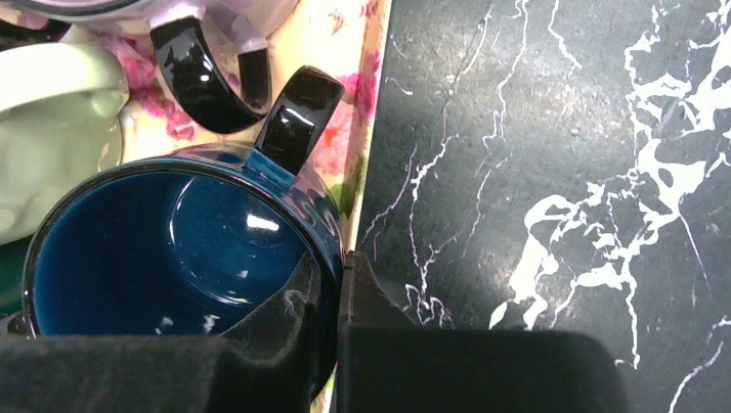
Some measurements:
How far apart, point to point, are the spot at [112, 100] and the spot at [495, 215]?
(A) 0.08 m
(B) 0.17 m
(B) 0.17 m
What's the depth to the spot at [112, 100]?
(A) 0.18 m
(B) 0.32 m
(A) 0.18 m
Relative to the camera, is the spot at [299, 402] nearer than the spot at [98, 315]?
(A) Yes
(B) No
(A) Yes
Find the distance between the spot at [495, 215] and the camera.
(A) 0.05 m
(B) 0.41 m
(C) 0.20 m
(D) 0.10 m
(C) 0.20 m
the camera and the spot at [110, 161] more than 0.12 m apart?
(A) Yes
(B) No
(A) Yes
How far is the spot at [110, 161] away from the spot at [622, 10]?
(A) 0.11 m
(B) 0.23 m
(B) 0.23 m
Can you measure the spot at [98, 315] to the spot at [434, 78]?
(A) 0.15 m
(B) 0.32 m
(A) 0.15 m
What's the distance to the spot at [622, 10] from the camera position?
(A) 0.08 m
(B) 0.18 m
(B) 0.18 m
